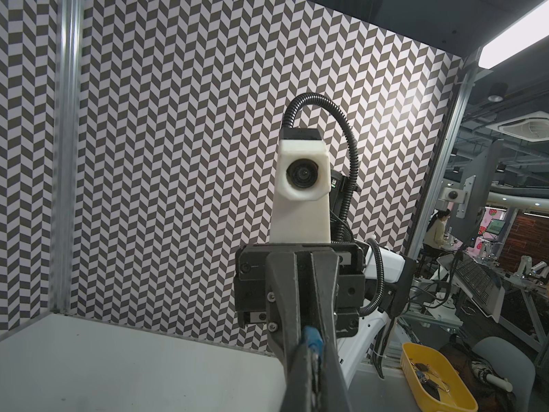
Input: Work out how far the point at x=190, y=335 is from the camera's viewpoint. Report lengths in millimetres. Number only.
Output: 772
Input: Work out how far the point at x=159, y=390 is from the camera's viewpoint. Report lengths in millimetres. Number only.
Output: 539
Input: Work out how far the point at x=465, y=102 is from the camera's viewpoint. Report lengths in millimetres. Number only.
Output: 569
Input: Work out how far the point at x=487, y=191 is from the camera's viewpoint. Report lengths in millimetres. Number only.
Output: 443
